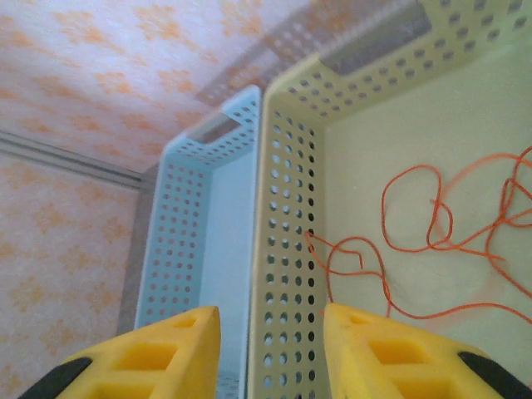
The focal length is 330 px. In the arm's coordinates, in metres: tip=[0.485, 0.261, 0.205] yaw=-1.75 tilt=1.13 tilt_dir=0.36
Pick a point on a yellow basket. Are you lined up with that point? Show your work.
Yellow basket: pixel (433, 89)
Spot straight below the gripper: (479, 331)
Gap right in the image ≈ 0.014 m, ignoring height (the point only appears left of the landing spot because of the viewpoint)
Gap up in the image ≈ 0.185 m
Image right, in the arm's axes = (cos(yaw), sin(yaw)) = (cos(-1.75), sin(-1.75)) = (-0.178, -0.984)
Image up, in the arm's axes = (-sin(yaw), cos(yaw)) = (0.984, -0.178)
Move = gap right × image right + gap up × image up = 0.014 × (-0.178, -0.984) + 0.185 × (0.984, -0.178) = (0.180, -0.047) m
New position = tip + move = (0.485, 0.261) + (0.180, -0.047) = (0.665, 0.214) m
Length of the move = √(0.180² + (-0.047)²) = 0.186 m
Lined up (within 0.02 m)? 0.186 ≥ 0.02, so no
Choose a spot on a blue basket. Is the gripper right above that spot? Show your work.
Blue basket: pixel (200, 238)
Spot straight below the gripper: (479, 331)
Gap right in the image ≈ -0.319 m
Gap up in the image ≈ 0.132 m
Image right, in the arm's axes = (cos(yaw), sin(yaw)) = (cos(-1.75), sin(-1.75)) = (-0.178, -0.984)
Image up, in the arm's axes = (-sin(yaw), cos(yaw)) = (0.984, -0.178)
Move = gap right × image right + gap up × image up = -0.319 × (-0.178, -0.984) + 0.132 × (0.984, -0.178) = (0.187, 0.290) m
New position = tip + move = (0.485, 0.261) + (0.187, 0.290) = (0.672, 0.551) m
Length of the move = √(0.187² + 0.290²) = 0.345 m
Lined up (within 0.02 m)? 0.345 ≥ 0.02, so no
